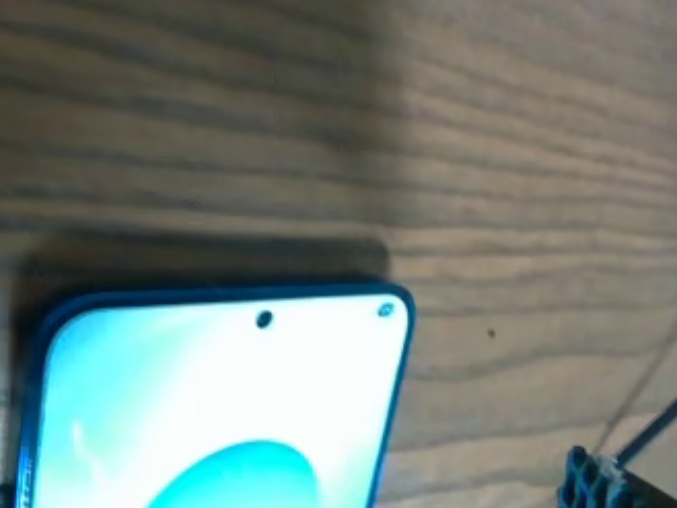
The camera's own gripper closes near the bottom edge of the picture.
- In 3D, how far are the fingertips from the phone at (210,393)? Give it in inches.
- 0.8 in.
